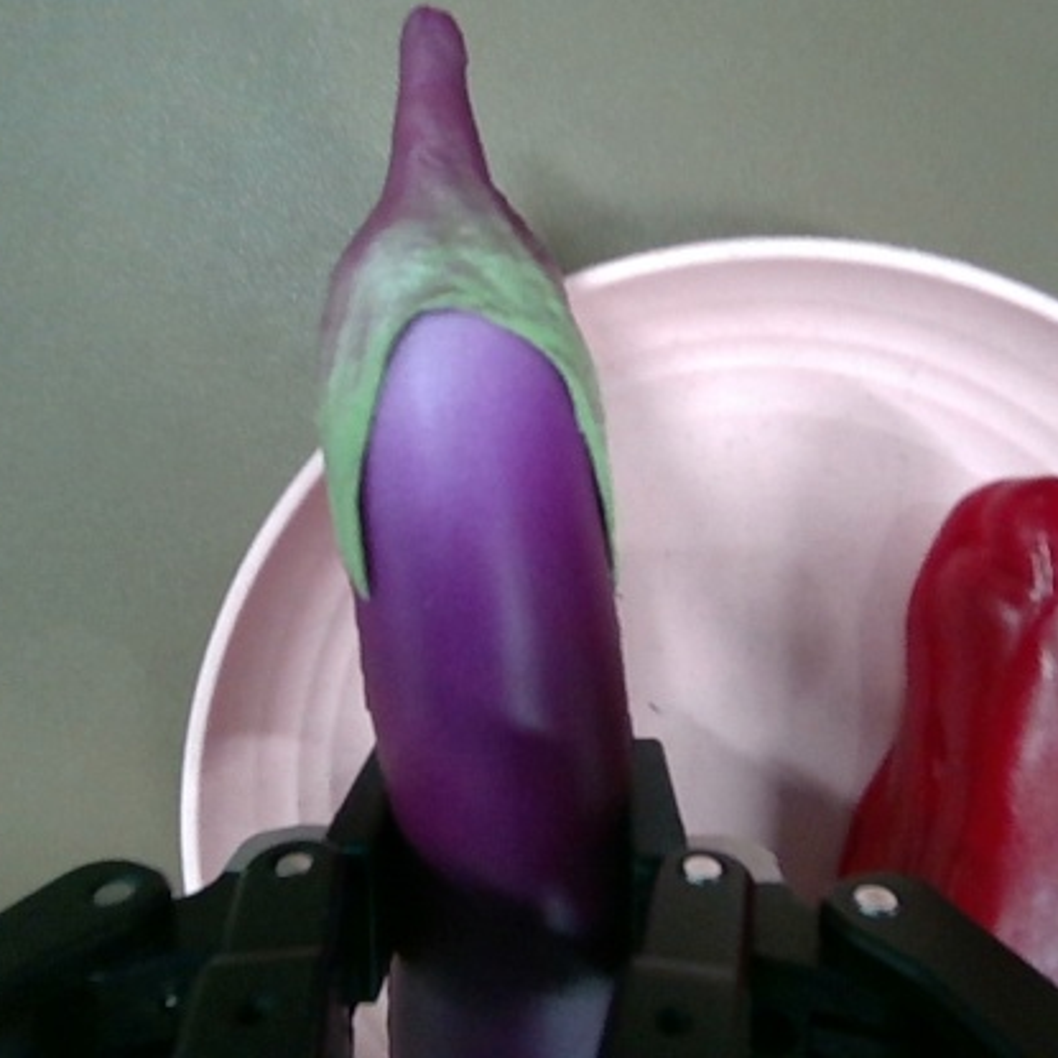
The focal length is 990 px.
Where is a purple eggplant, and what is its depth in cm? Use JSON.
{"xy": [467, 485], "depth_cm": 11.7}
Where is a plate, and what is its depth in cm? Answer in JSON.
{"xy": [809, 393], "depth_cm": 17.4}
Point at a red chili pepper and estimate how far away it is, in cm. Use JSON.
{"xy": [995, 791], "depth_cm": 13.5}
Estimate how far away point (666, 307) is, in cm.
16.0
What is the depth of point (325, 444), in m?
0.127
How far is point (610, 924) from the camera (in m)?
0.129
